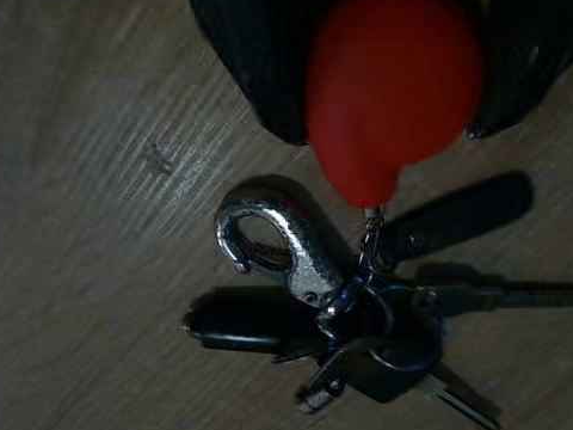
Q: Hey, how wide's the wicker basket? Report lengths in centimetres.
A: not in frame
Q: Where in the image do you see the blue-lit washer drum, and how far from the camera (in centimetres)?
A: not found
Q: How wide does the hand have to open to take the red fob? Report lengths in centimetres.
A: 4.3 cm
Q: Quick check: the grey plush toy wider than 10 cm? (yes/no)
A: not in the image
